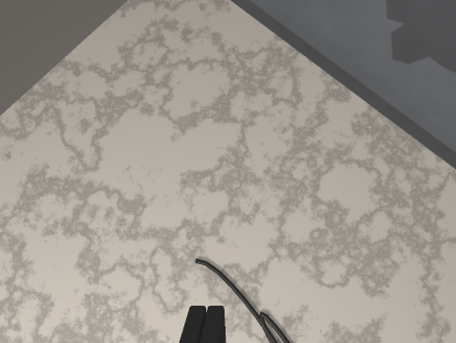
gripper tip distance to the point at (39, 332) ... 40cm
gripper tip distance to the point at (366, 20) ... 40cm
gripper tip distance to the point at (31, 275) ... 41cm
